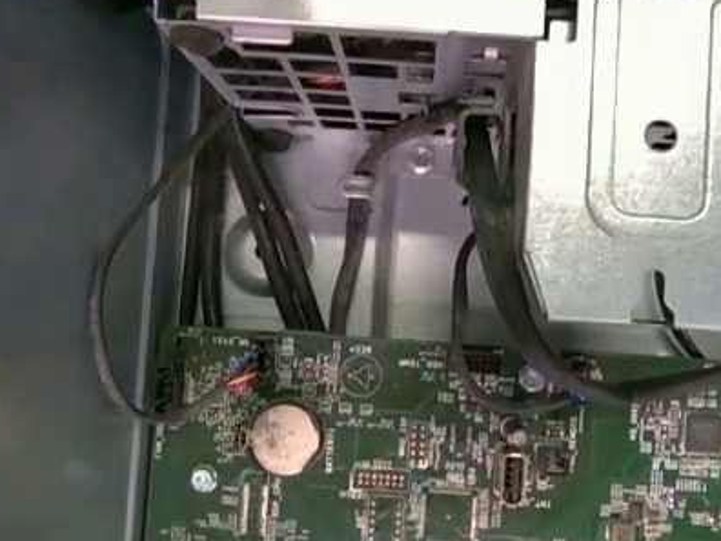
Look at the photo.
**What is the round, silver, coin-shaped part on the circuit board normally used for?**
Powering the clock and settings memory

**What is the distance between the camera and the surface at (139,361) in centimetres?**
20.9 centimeters

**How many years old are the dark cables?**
I can't tell the cables' age from a photo.

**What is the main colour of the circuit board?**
Green

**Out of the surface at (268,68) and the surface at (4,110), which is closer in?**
the surface at (4,110)

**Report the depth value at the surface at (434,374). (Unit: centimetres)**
21.2 centimeters

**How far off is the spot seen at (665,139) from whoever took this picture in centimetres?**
13.1 centimeters

